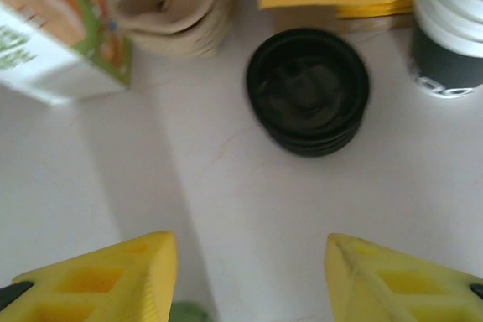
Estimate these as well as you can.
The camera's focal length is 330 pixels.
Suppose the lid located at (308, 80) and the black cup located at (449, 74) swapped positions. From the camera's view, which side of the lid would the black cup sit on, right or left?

left

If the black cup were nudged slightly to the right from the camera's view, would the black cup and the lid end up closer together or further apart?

further apart

